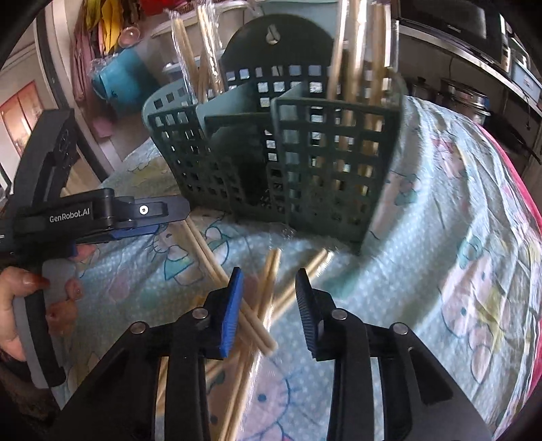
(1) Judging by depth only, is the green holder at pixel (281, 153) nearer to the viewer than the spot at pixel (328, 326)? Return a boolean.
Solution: false
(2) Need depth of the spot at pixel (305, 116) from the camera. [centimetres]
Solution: 9.2 cm
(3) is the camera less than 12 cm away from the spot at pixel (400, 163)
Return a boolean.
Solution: false
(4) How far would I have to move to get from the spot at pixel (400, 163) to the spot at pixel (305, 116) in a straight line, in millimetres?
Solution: 178 mm
